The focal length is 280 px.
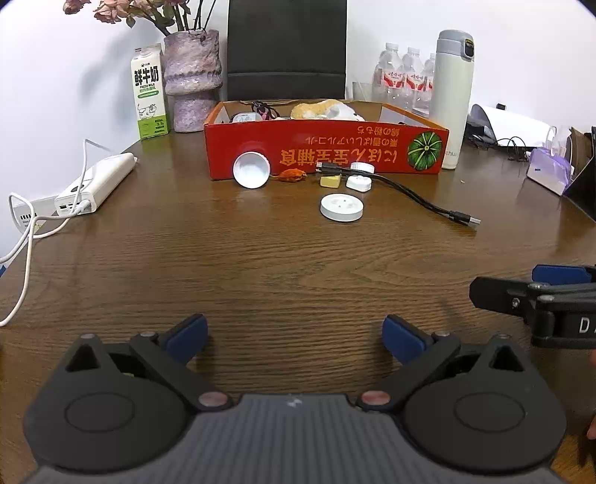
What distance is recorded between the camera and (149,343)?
0.270 ft

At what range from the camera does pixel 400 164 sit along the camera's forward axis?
343 millimetres

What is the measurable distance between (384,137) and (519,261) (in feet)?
0.702

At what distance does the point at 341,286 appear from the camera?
184 mm

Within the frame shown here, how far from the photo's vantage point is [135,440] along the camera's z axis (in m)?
0.040

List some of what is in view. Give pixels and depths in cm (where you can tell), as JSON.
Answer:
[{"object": "white round disc", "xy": [342, 207], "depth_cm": 25.0}, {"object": "white cap", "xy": [250, 170], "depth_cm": 29.5}, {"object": "milk carton", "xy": [148, 93], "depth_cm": 48.9}, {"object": "black USB cable", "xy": [410, 194]}, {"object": "vase", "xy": [192, 80], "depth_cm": 47.0}, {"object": "yellow block", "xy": [330, 181], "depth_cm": 30.1}]

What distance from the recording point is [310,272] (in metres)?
0.195

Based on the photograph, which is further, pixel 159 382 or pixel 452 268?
pixel 452 268

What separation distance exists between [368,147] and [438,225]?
136mm

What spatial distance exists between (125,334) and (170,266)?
0.067m

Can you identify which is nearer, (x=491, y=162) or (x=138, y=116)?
(x=491, y=162)

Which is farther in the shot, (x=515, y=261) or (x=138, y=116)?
(x=138, y=116)

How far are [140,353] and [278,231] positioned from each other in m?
0.171

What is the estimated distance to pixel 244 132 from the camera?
11.31 inches

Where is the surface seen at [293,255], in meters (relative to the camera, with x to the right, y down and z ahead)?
(-0.002, 0.004, 0.210)

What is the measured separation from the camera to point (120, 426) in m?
0.042

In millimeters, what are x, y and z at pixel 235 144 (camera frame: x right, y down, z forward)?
(-69, -119, 295)

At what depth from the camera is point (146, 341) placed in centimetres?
8.4
